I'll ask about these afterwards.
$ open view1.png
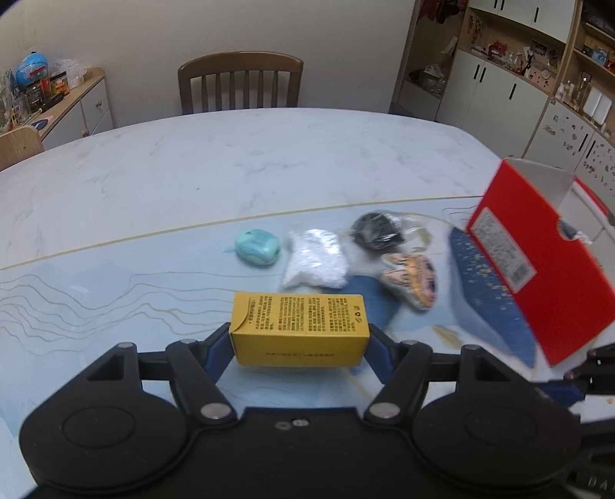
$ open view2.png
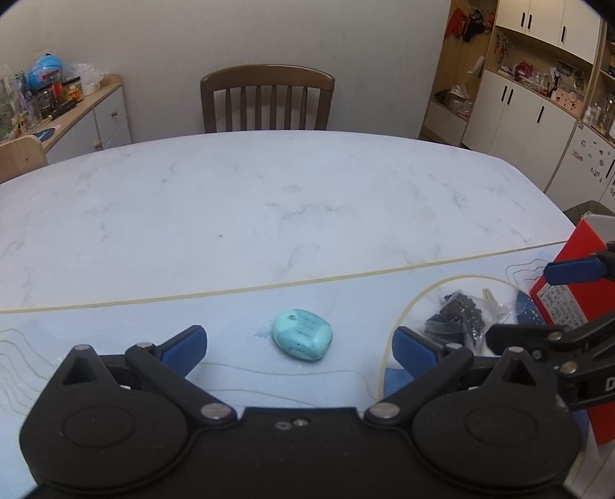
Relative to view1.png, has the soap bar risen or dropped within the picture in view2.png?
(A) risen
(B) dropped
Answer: (B)
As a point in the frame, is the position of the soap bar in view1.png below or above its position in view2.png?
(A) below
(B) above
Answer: (B)
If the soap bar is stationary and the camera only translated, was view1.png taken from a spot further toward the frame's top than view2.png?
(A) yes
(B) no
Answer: (B)
